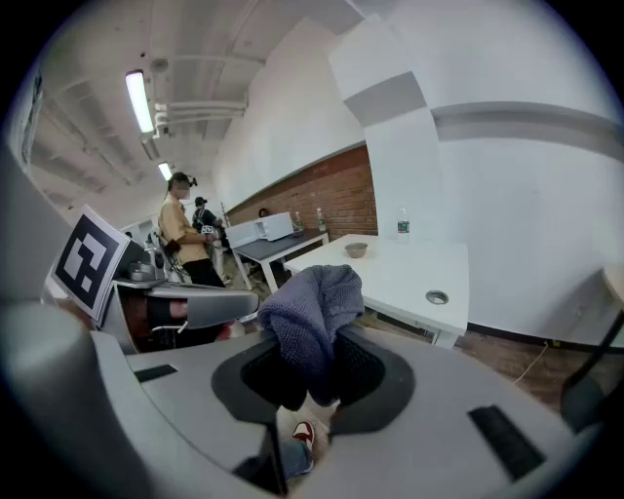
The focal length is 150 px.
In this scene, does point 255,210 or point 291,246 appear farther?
point 255,210

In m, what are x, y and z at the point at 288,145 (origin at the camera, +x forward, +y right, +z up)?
(1.301, -0.274, 1.062)

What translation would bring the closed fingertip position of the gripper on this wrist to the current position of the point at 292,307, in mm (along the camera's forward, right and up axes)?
(-22, -6, 19)

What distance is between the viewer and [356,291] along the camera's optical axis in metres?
0.104

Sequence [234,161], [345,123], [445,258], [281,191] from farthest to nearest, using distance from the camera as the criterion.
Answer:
[234,161] > [281,191] > [345,123] > [445,258]

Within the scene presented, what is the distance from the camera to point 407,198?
718 millimetres

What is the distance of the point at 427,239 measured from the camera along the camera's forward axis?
0.702m

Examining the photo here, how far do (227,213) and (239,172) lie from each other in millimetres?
2112

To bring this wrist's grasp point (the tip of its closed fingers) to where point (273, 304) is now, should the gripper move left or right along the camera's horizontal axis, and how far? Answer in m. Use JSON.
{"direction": "left", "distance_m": 0.018}

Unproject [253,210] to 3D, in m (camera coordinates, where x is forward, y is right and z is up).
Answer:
(2.719, -1.220, 0.793)

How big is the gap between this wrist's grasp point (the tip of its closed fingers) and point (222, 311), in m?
0.070

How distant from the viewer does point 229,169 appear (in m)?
2.689

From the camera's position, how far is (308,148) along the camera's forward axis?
1.143 m

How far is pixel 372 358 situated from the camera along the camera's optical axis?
62 mm

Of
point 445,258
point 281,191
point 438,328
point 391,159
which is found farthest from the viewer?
point 281,191

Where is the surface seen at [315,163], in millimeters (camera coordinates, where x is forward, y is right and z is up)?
(1246, 2, 805)

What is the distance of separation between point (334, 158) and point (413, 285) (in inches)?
46.14

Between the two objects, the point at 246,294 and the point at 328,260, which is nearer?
the point at 246,294

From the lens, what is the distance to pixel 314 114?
0.955 m

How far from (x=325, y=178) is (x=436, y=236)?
1.034m

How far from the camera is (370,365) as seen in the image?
6.4cm

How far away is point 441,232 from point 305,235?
3.709 feet

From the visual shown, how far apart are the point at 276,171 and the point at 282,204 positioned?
47.0cm

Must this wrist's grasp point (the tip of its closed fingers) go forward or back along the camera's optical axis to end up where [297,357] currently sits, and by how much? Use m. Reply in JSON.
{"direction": "back", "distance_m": 0.030}

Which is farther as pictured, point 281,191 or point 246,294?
point 281,191

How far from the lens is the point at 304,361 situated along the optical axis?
0.252ft

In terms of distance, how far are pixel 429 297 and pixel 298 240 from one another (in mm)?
1126
